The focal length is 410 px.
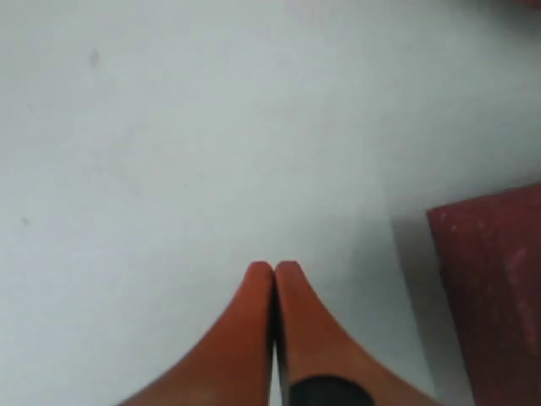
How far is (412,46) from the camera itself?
196 millimetres

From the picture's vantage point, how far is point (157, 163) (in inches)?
6.91

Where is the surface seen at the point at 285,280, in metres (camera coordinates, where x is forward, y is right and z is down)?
(0.102, 0.004, 0.024)

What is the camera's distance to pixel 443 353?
184 millimetres

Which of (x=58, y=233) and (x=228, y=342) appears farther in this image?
(x=58, y=233)

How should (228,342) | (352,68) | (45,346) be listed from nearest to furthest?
1. (228,342)
2. (45,346)
3. (352,68)

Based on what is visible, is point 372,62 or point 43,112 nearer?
point 43,112

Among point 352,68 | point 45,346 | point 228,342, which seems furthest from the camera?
point 352,68

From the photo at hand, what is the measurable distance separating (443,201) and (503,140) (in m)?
0.042

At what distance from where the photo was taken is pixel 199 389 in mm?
62

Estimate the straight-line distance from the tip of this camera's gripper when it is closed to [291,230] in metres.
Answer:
0.063

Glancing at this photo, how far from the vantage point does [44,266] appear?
16.6 centimetres

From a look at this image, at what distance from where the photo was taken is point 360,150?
188 millimetres

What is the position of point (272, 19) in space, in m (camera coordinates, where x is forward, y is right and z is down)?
(0.187, 0.002, -0.073)

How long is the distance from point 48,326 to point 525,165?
219mm

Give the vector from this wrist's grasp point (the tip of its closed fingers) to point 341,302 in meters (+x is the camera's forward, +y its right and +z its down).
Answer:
(0.061, 0.029, 0.019)

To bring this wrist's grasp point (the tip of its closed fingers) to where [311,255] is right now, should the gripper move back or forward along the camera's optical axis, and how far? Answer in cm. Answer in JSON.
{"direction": "forward", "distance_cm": 6.1}

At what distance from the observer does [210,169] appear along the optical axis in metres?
0.178

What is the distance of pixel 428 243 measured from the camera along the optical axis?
18.8cm

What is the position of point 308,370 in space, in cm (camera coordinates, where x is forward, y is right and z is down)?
(6.7, 0.6, 3.0)

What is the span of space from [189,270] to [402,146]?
0.109 metres

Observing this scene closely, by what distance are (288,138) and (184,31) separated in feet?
0.210

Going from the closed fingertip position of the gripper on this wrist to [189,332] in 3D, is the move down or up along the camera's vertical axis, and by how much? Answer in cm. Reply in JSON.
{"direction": "down", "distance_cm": 2.9}

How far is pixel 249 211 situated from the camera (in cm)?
17.9

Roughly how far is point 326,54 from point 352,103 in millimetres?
25

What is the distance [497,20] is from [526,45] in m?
0.019

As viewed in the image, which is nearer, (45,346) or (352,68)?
(45,346)
